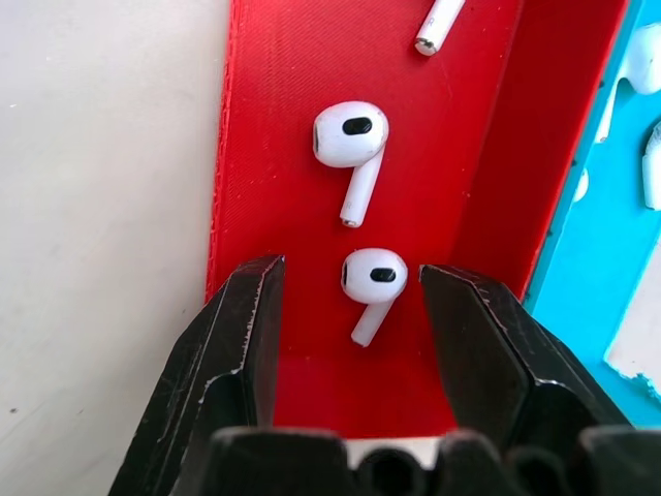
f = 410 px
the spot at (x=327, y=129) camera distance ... 9 centimeters
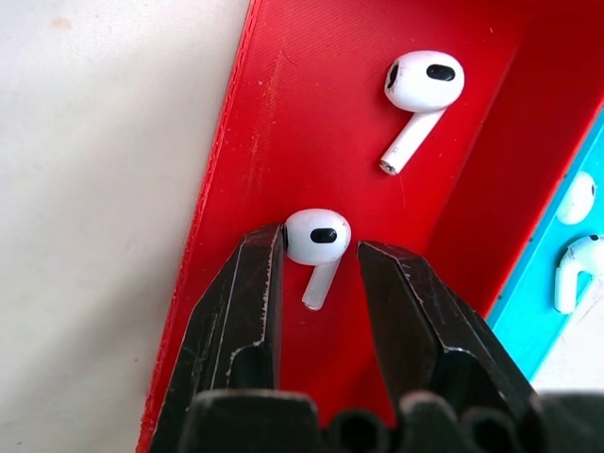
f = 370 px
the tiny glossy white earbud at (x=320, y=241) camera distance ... 9 centimeters
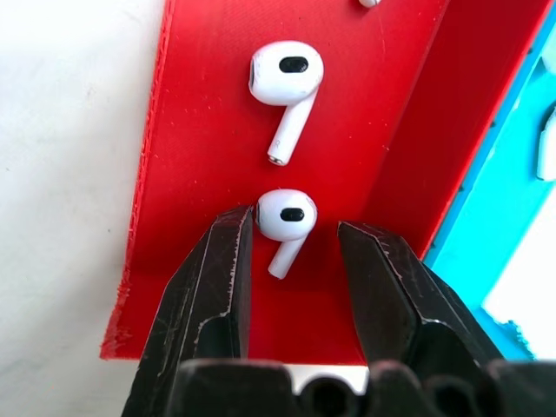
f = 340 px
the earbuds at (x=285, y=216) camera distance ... 10 centimeters
